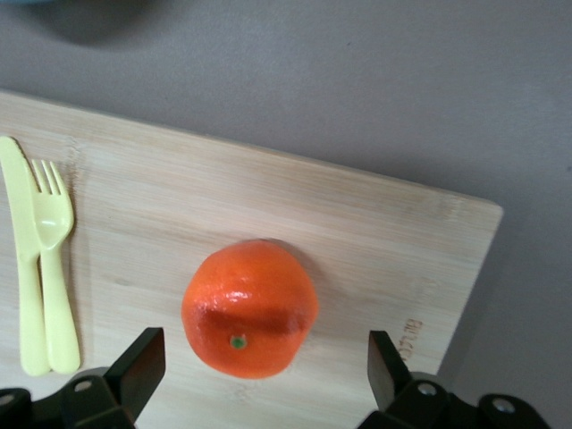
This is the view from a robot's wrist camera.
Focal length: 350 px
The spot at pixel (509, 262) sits 223 millimeters from the camera.
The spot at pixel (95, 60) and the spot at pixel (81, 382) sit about 187 millimeters from each other.
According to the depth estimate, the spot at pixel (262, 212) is 214 millimeters from the camera.
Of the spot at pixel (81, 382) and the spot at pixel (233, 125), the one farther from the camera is the spot at pixel (233, 125).
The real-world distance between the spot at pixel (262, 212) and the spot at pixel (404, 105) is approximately 105 millimeters.
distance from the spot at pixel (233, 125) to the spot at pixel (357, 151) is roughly 77 millimeters
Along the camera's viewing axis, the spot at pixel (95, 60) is 209 millimeters out.
